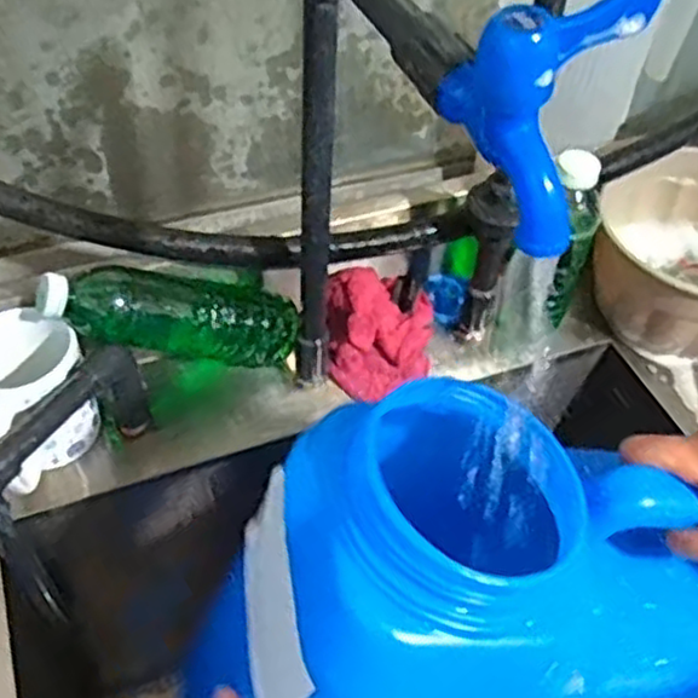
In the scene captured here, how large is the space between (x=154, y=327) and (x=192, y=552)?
1.242 feet

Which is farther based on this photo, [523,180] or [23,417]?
[23,417]

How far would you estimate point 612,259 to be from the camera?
680 mm

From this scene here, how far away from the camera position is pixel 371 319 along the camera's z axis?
68.0 centimetres

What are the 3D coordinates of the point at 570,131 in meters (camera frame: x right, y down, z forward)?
(0.209, -0.205, 0.789)

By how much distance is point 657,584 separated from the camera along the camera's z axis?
466 mm

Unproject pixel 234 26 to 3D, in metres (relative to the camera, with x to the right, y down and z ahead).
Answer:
(-0.093, -0.260, 0.671)

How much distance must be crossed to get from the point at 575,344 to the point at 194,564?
47.2cm

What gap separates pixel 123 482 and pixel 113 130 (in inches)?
11.60

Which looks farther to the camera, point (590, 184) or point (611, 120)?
point (611, 120)

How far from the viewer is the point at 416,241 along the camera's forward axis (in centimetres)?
66.2

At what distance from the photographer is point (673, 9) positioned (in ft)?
2.37

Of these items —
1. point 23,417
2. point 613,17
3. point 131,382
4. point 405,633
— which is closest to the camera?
point 613,17

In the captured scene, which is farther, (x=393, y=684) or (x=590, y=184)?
(x=590, y=184)

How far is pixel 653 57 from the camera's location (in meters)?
0.76

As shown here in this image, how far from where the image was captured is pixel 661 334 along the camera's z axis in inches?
27.49

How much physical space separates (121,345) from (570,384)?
1.259 feet

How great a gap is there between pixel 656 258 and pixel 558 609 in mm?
443

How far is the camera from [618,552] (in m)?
0.47

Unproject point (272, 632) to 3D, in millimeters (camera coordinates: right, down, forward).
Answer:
(-43, 160, 473)

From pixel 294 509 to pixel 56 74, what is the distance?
0.42 m

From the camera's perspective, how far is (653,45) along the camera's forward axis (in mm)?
748

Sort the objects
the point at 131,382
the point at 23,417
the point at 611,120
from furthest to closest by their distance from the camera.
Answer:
the point at 611,120, the point at 131,382, the point at 23,417
